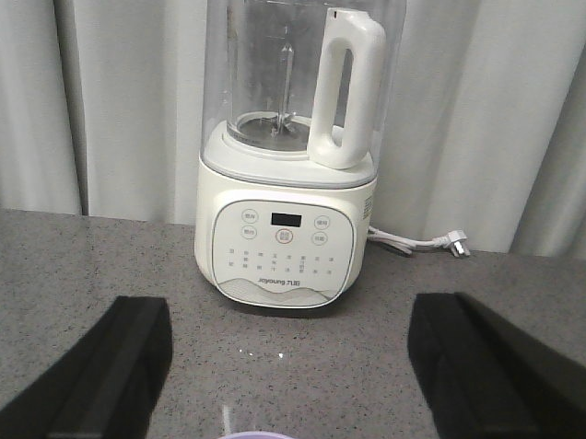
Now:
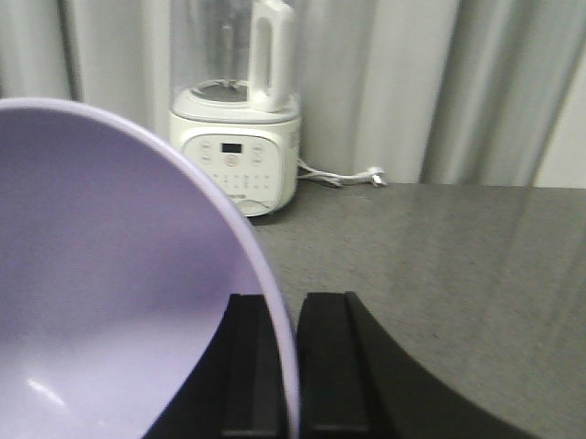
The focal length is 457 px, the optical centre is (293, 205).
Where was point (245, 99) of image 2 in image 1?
[305, 148]
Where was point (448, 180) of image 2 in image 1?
[544, 251]
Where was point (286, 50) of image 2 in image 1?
[373, 86]
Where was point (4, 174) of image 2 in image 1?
out of view
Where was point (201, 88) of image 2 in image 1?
[243, 127]
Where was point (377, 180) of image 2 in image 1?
[459, 250]
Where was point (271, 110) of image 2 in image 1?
[341, 167]
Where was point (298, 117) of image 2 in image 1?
[375, 177]
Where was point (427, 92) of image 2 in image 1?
[537, 140]
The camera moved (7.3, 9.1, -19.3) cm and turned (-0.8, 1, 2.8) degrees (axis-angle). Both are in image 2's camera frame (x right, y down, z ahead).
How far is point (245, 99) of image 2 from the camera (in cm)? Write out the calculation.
Same point in image 1: (305, 148)
Lens distortion: small
With the camera's turn undone = (305, 148) rotated by (0.8, -1, -2.8) degrees = (294, 141)
Disparity in x = 294 - 245 = 49 px
Pixels from centre = 294 - 293 = 1 px
Depth = (focal length * move right - pixels from centre * move ahead) / disparity = (457 * 7.3 - 1 * (-19.3)) / 49 = (3336.1 - (-19.3)) / 49 = 3355.4 / 49 = 68.5 cm
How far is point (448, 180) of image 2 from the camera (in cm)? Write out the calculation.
Same point in image 1: (544, 251)
Lens distortion: small
With the camera's turn undone = (544, 251) rotated by (0.8, -1, -2.8) degrees = (535, 232)
Disparity in x = 535 - 448 = 87 px
Pixels from centre = 535 - 293 = 242 px
Depth = (focal length * move right - pixels from centre * move ahead) / disparity = (457 * 7.3 - 242 * (-19.3)) / 87 = (3336.1 - (-4670.6)) / 87 = 8006.7 / 87 = 92.0 cm
